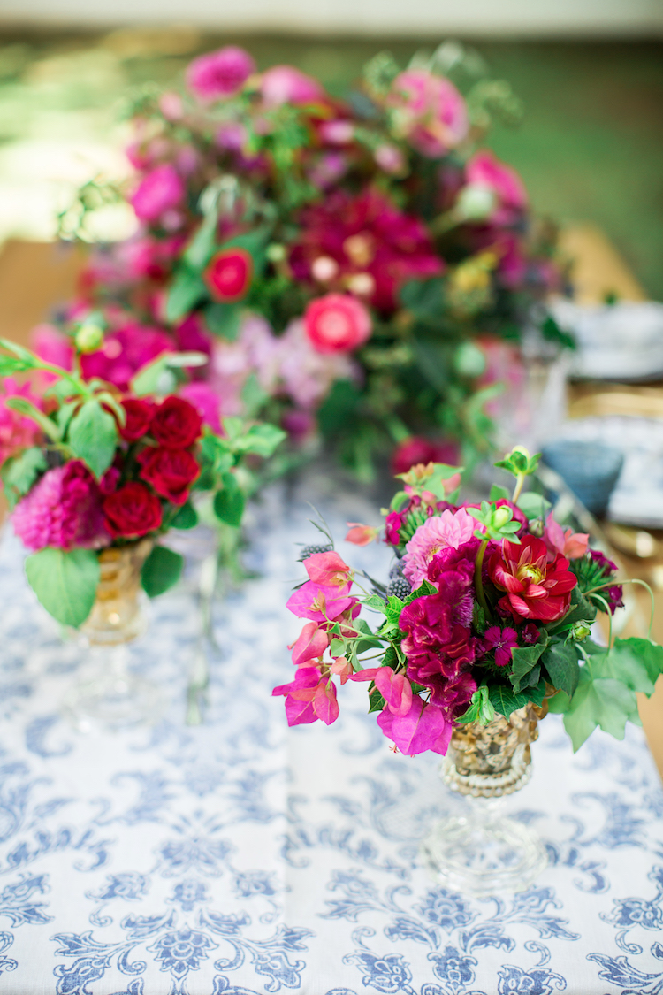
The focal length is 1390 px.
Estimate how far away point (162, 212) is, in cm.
147.7
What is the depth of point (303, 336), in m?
1.41
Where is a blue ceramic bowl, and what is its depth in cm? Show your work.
Location: (586, 470)
Edges: (552, 442), (613, 491)
Apparent span = √((613 - 552)² + (491 - 442)²) = 78 px
Physical span ≈ 7.6 cm
Depth = focal length × physical span / apparent span = 1390 × 7.6 / 78 = 135.4 cm
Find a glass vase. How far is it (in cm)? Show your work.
Location: (482, 821)
Edges: (476, 894), (500, 715)
Apparent span = √((500 - 476)² + (894 - 715)²) = 181 px
Physical span ≈ 13.7 cm
Depth = focal length × physical span / apparent span = 1390 × 13.7 / 181 = 105.2 cm
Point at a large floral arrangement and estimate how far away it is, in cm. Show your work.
Location: (324, 254)
Edges: (65, 214), (554, 286)
Apparent span = √((554 - 65)² + (286 - 214)²) = 494 px
Physical span ≈ 52.4 cm
Depth = focal length × physical span / apparent span = 1390 × 52.4 / 494 = 147.4 cm
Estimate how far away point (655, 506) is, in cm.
136.7
